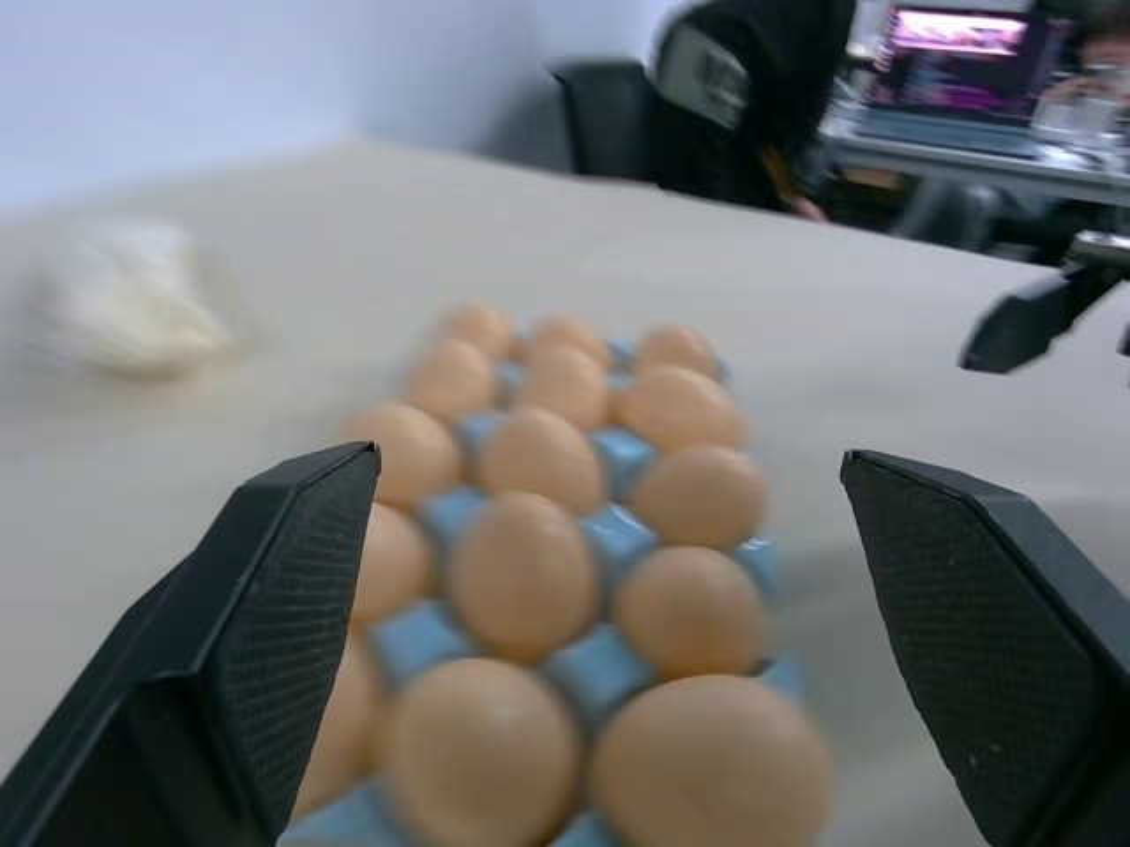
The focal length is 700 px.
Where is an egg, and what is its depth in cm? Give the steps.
Position in the image: (484, 750)
Edges: (389, 752), (580, 752)
Apparent span = 580 − 389 = 191 px
Actual span ≈ 4.0 cm
Depth = focal length × actual span / apparent span = 700 × 4.0 / 191 = 14.7 cm
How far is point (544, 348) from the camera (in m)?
0.290
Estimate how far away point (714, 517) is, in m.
0.211
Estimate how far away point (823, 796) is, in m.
0.138
